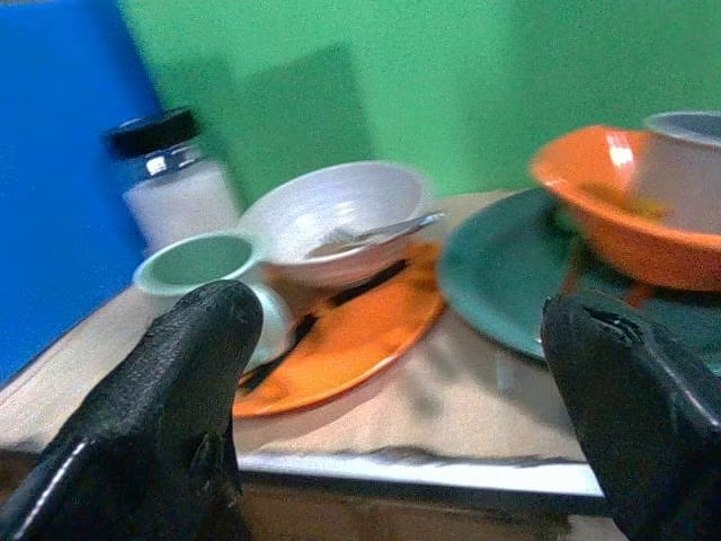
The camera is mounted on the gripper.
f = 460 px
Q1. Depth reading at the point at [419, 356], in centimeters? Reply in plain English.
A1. 29.3 cm, roughly.

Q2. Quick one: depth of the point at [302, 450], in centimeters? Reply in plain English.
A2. It's 25.3 cm away.

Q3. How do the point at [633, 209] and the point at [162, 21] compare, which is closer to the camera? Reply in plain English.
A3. Looks like the point at [633, 209].

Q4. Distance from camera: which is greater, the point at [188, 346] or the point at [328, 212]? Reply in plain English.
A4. The point at [328, 212] is further away.

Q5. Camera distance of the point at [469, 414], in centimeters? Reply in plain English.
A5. 25.0 cm, roughly.

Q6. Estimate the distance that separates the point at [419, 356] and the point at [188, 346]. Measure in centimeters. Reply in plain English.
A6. Around 23.3 cm, point to point.

